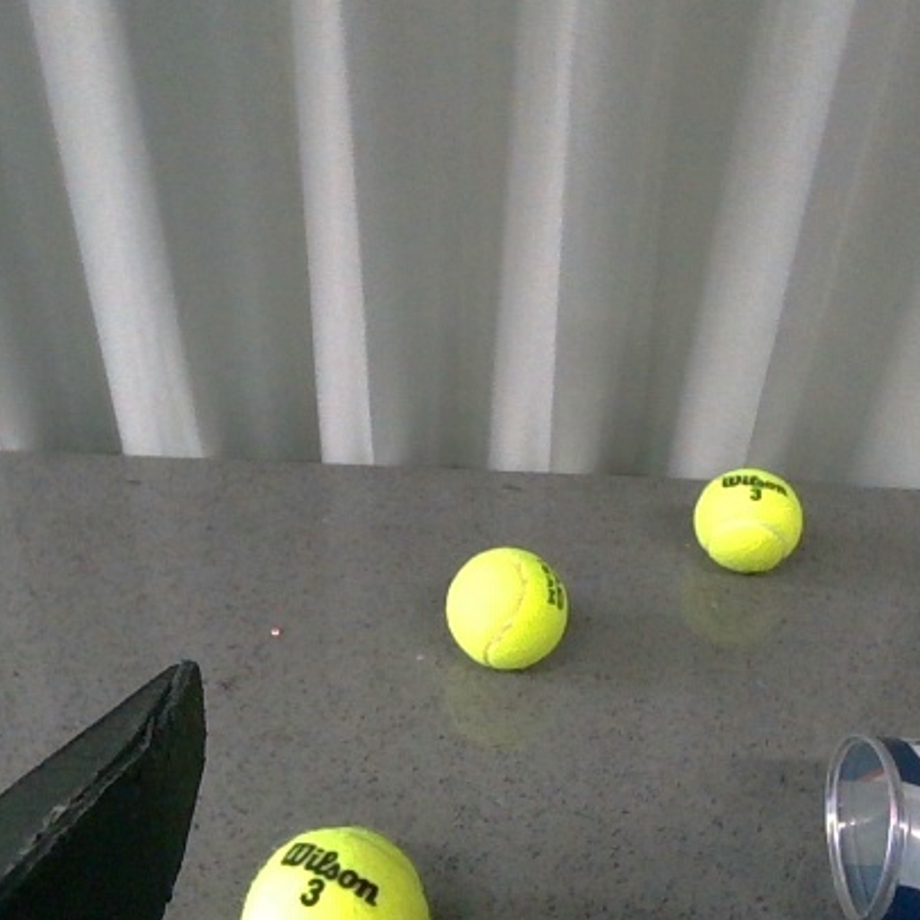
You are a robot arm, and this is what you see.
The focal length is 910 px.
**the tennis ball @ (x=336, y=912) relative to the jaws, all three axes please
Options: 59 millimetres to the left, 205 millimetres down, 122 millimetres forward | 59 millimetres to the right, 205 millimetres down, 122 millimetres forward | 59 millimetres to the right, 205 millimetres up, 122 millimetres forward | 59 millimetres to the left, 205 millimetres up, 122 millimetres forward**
59 millimetres to the left, 205 millimetres down, 122 millimetres forward

